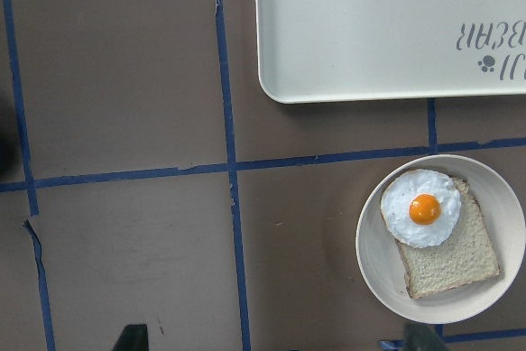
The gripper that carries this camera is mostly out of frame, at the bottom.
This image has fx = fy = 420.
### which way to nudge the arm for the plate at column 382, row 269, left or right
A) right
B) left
A

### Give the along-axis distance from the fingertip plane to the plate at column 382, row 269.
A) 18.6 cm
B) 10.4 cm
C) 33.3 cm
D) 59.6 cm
C

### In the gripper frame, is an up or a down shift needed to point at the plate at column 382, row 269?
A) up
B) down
B

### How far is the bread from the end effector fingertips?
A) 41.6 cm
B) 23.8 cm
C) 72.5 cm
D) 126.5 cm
A

